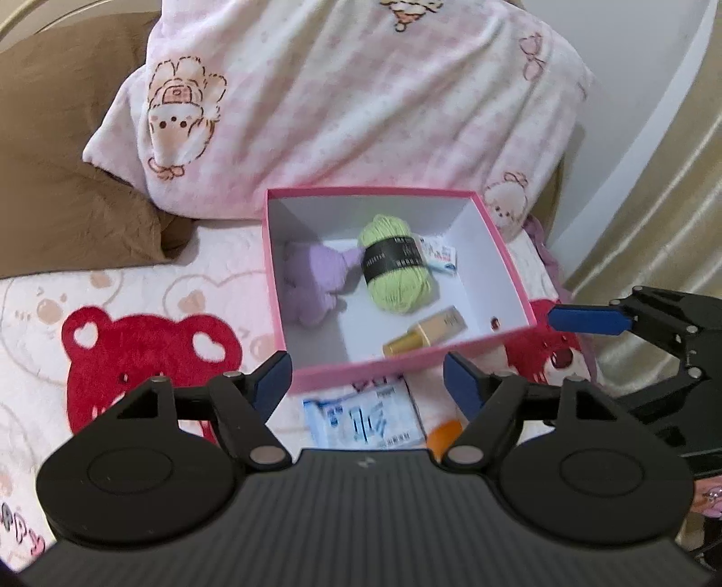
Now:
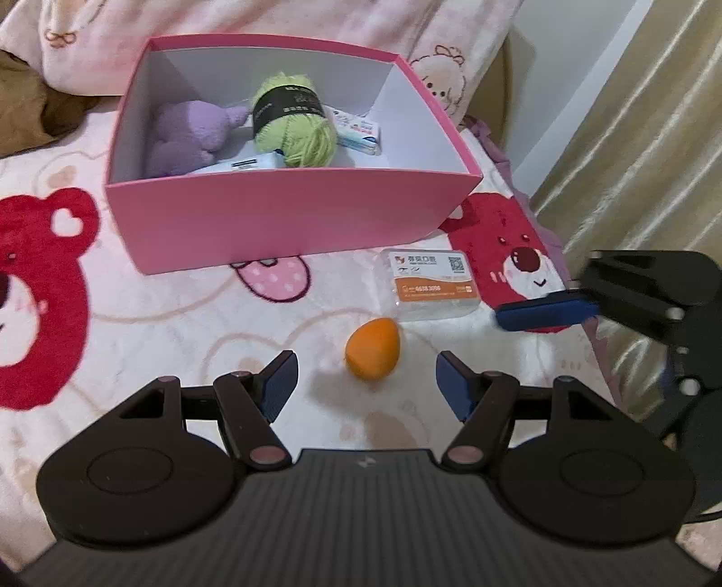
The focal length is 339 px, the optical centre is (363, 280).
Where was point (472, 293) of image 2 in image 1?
hidden
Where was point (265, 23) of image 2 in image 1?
[362, 162]
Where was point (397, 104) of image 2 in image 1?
[472, 237]
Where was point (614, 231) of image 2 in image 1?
hidden
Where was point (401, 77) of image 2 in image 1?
[476, 214]
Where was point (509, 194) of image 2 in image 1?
[555, 297]
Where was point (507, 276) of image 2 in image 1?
[546, 375]
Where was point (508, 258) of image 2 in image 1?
[548, 360]
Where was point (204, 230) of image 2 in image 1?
[347, 379]
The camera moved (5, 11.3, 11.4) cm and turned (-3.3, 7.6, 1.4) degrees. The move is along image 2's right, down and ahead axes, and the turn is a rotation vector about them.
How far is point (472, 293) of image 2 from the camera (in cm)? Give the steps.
Same point in image 1: hidden, so can't triangulate
Depth by eye ≈ 29.0 cm
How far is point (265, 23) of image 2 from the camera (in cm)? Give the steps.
Same point in image 1: (362, 162)
Lens distortion: too large to triangulate
Depth by eye ≈ 27.9 cm
